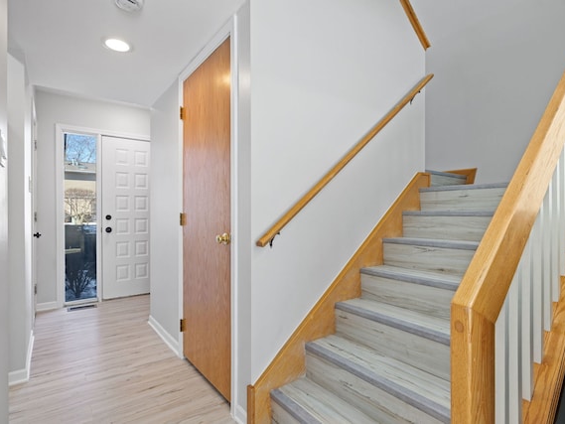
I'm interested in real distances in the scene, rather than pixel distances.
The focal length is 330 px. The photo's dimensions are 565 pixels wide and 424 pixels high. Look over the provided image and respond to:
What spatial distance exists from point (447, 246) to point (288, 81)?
1347 millimetres

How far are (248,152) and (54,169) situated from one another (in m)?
3.34

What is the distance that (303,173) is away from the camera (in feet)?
6.27

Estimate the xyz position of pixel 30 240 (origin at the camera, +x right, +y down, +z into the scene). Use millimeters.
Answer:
(-2129, 243, 2754)

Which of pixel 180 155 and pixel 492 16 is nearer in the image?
pixel 180 155

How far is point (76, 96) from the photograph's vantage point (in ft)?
13.1

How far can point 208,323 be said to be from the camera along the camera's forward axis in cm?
224

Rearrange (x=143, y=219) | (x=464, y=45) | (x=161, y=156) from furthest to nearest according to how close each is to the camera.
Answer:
(x=143, y=219) → (x=464, y=45) → (x=161, y=156)

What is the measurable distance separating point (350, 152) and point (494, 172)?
2.20 m

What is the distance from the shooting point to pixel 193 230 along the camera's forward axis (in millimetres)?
2495

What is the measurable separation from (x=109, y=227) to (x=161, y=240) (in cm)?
156

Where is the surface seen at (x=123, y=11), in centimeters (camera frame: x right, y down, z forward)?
(-91, -114, 187)

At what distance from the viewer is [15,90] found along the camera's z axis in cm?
224

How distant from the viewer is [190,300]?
2.54m

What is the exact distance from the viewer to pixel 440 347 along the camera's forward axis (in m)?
1.56

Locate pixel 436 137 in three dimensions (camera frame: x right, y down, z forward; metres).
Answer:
(1.83, -0.89, 3.99)

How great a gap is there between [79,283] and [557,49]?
5691 mm

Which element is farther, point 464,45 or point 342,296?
point 464,45

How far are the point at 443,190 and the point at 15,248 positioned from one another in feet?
10.2

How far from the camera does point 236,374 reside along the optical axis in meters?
1.86

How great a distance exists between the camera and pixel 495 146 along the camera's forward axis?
11.3ft

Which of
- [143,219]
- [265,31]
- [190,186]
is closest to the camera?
[265,31]

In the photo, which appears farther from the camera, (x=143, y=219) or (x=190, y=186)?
(x=143, y=219)
